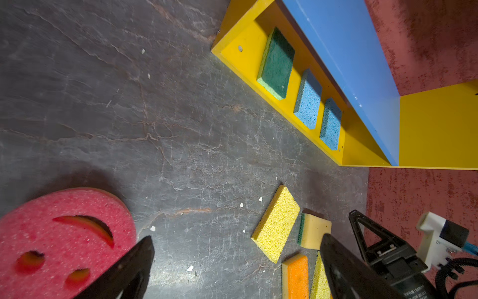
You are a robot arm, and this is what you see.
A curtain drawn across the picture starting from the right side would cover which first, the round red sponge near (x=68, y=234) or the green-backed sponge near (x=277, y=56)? The green-backed sponge.
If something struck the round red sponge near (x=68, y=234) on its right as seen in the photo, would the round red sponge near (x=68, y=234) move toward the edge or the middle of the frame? The edge.
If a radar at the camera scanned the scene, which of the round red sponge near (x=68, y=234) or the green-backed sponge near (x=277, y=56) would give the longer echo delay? The green-backed sponge.
